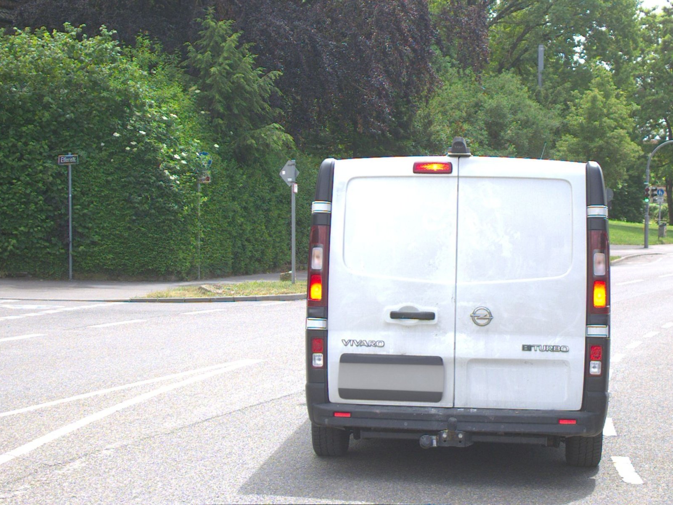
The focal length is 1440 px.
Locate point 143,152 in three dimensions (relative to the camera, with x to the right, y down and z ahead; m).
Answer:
(-4.41, -2.26, 32.87)

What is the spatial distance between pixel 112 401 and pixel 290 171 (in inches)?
1068

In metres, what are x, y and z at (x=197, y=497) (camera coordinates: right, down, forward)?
(-0.77, 1.35, 7.96)

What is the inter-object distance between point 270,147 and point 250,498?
28.2m

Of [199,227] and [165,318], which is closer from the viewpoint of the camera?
[165,318]

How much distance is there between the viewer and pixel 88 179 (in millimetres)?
32399

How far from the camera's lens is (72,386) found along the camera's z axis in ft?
42.6

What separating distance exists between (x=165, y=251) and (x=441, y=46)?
16.9 m

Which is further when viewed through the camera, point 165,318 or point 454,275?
point 165,318

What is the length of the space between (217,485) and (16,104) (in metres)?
25.0

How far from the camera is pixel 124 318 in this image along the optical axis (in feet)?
76.3

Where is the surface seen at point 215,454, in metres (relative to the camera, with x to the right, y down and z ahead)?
(-0.80, 1.32, 9.47)

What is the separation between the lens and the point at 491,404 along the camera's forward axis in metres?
8.25

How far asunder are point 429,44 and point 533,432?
32.6 meters

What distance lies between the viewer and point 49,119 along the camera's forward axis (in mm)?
32259

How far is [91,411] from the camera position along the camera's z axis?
11.2m

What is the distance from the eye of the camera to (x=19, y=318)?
22926 millimetres

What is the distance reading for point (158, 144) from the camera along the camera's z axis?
33.0 metres

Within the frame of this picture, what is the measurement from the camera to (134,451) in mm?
9499

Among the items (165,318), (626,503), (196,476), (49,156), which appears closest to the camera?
(626,503)

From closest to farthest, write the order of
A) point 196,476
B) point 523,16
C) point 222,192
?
point 196,476 → point 222,192 → point 523,16

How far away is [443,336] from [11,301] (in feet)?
64.4

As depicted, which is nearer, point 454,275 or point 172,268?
point 454,275
